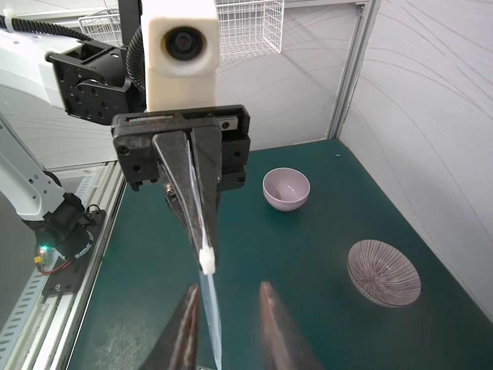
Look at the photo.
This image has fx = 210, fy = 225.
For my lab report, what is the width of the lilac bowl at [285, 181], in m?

0.124 m wide.

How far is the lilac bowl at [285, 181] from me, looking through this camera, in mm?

About 612 mm from the camera.

